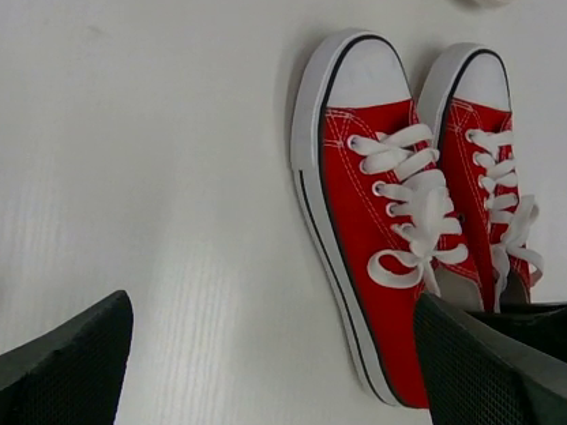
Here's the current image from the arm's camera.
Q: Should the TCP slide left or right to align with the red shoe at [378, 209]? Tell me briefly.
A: In this image, the red shoe at [378, 209] sits on the gripper's right.
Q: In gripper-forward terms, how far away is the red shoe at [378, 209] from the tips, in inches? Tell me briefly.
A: To be level with the red shoe at [378, 209], the gripper must still advance 5.5 in.
